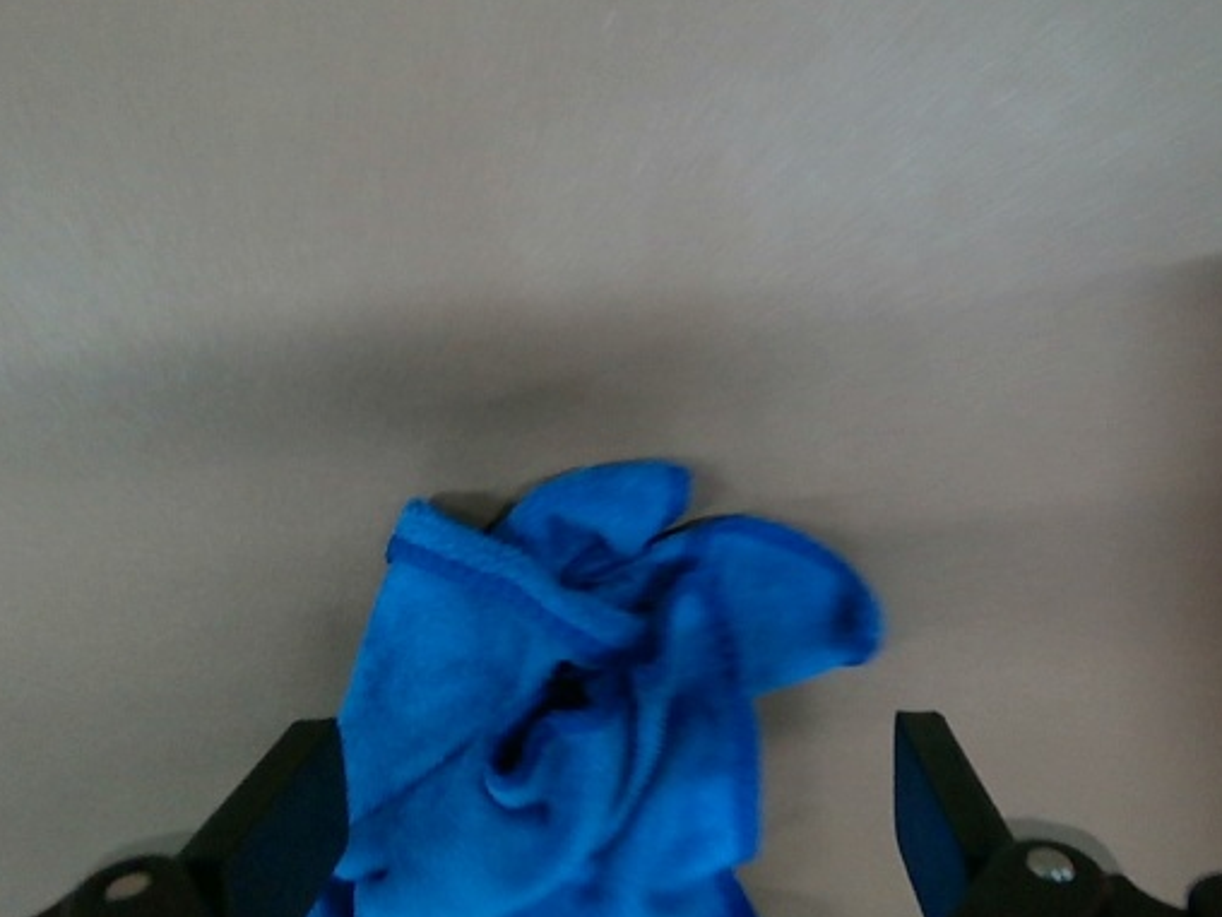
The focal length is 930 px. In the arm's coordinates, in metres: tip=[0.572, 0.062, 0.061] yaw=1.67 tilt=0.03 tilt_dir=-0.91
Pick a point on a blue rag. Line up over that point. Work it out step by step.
Blue rag: at (566, 660)
Going straight down, the gripper lands at: (635, 641)
Gap right in the picture ≈ -0.015 m
Gap up in the picture ≈ -0.003 m
Picture right, in the arm's axes = (cos(yaw), sin(yaw)) = (cos(1.67), sin(1.67)) = (-0.099, 0.995)
Picture up, in the arm's axes = (-sin(yaw), cos(yaw)) = (-0.995, -0.099)
Move = gap right · picture right + gap up · picture up = -0.015 · (-0.099, 0.995) + (-0.003) · (-0.995, -0.099) = (0.004, -0.015) m
New position = tip + move = (0.572, 0.062) + (0.004, -0.015) = (0.576, 0.047) m
Distance to move = √(0.004² + (-0.015)²) = 0.016 m
Lined up before moving (within 0.02 m)? 0.016 < 0.02, so yes
